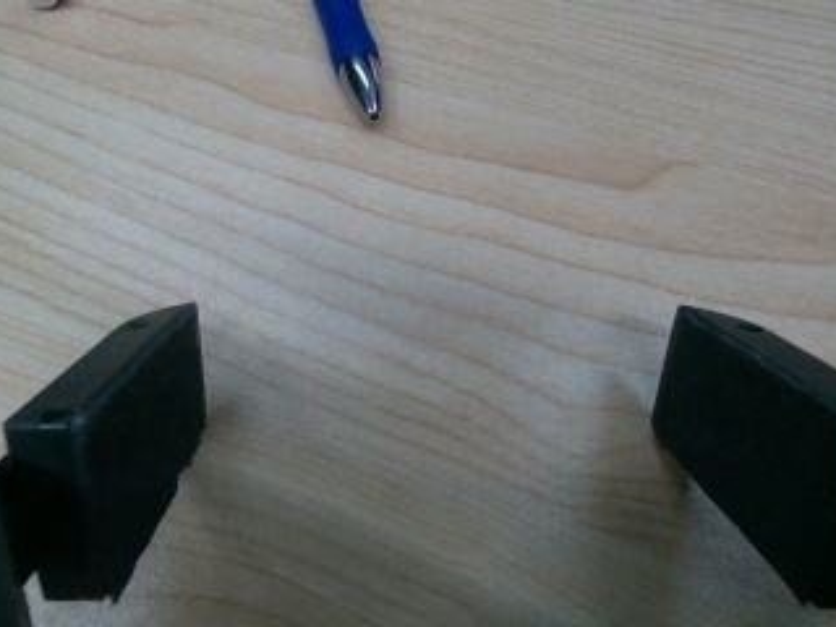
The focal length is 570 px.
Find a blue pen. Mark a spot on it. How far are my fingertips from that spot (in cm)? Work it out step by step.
Where the fingertips would meet: pixel (417, 346), depth ≈ 11.2 cm
Blue pen: pixel (356, 61), depth ≈ 13.2 cm
Ahead = object depth - fingertip depth = 13.2 - 11.2 = 2.0 cm
Right of the fingertips ≈ -1.3 cm
Down from the fingertips ≈ -6.5 cm
Distance = √(ahead² + right² + down²) = √(2.0² + (-1.3)² + (-6.5)²) = 6.9 cm
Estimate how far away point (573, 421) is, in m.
0.10
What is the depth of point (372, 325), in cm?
11.0
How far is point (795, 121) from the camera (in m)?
0.13
